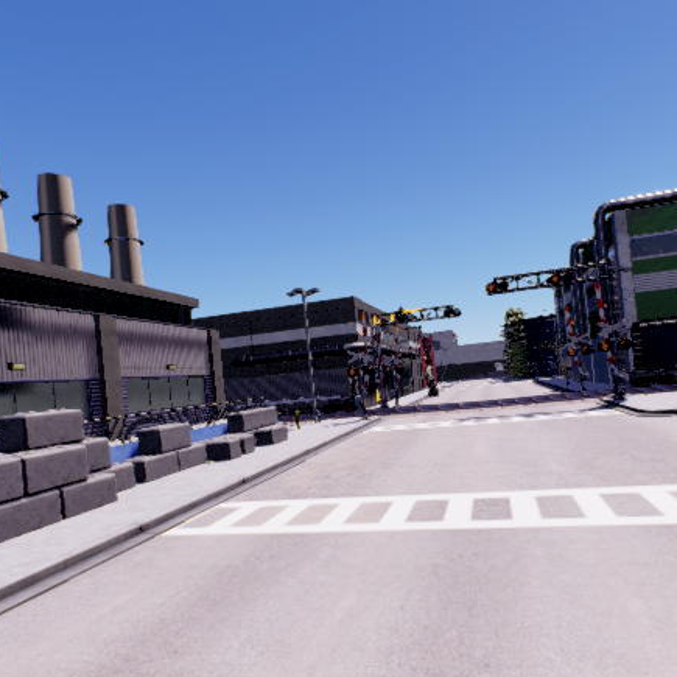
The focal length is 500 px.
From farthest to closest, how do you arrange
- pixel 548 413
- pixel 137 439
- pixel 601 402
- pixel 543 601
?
pixel 601 402
pixel 548 413
pixel 137 439
pixel 543 601

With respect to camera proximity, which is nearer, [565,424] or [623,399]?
[565,424]

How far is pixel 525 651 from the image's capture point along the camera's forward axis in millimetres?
5099

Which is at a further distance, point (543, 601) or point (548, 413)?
point (548, 413)

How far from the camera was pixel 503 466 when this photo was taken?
15.1 meters

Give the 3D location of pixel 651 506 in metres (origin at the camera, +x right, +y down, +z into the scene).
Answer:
(6.36, 3.44, 9.53)

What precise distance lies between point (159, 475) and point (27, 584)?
9635mm

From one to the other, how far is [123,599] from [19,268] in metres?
23.2

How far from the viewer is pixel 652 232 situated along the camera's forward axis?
40.9m

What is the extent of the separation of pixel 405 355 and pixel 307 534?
5724 centimetres

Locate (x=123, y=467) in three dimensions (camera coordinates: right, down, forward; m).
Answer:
(-7.09, 4.37, 16.68)

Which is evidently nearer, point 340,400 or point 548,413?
point 548,413

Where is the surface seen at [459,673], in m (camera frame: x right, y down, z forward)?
(1.26, 3.49, 4.86)

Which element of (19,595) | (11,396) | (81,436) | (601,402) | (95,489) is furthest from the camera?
(601,402)

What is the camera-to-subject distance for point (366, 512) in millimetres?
11459

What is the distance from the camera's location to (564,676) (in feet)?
15.1

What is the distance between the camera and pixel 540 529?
29.2 ft

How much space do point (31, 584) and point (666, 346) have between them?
1577 inches

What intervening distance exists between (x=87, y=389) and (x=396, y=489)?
12.8 metres

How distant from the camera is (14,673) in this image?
599 cm

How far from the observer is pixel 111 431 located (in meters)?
18.0

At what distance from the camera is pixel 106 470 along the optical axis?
52.5 feet

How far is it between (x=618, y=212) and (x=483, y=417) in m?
23.9
